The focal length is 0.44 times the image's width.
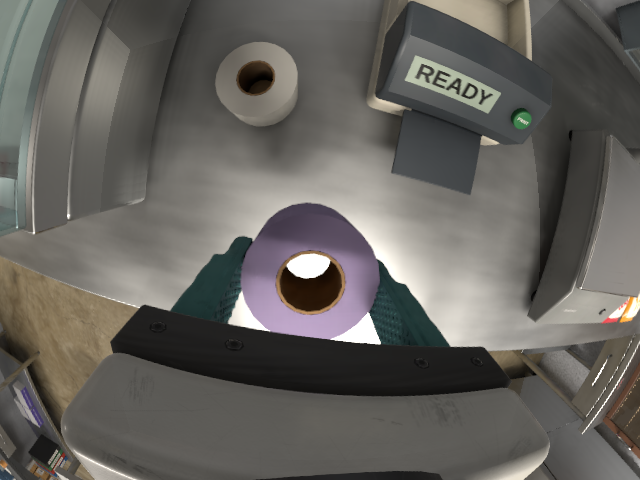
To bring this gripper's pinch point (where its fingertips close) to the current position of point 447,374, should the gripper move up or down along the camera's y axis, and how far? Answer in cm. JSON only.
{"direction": "down", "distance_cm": 2.1}

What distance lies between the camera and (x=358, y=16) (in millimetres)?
267

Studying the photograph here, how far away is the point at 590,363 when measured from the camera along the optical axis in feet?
3.802

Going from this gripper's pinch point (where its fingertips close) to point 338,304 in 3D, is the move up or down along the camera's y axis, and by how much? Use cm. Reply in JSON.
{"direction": "down", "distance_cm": 2.0}

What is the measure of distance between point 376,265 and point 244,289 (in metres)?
0.073

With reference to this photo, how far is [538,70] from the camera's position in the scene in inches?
7.02

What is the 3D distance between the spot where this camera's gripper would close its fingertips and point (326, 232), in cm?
4.8

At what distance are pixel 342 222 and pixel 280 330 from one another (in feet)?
0.233

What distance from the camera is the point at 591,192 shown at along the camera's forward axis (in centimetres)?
27.1

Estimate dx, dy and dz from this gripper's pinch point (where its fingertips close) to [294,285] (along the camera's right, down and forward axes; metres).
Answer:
(-0.009, 0.014, -0.003)

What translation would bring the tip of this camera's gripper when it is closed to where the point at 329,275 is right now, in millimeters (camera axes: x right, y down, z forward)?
(14, 8, 2)

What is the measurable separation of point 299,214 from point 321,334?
0.232 ft

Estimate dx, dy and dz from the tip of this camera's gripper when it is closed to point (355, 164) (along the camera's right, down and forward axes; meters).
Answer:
(0.049, -0.103, 0.129)

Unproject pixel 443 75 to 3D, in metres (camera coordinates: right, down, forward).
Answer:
(0.105, -0.139, 0.194)

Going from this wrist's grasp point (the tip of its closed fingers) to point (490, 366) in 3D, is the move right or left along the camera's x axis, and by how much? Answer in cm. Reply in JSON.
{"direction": "right", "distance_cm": 6.1}

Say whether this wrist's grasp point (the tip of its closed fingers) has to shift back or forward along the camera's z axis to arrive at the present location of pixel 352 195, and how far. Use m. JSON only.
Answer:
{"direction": "forward", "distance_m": 0.138}

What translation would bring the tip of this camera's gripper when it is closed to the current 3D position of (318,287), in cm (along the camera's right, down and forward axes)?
(0.7, 1.5, -0.2)

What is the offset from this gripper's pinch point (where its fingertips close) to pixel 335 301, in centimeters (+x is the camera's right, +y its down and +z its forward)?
(1.7, 1.8, -3.2)

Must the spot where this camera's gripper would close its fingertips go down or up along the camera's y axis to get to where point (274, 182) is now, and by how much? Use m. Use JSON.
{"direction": "up", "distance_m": 0.082}

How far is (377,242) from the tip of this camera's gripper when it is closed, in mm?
174
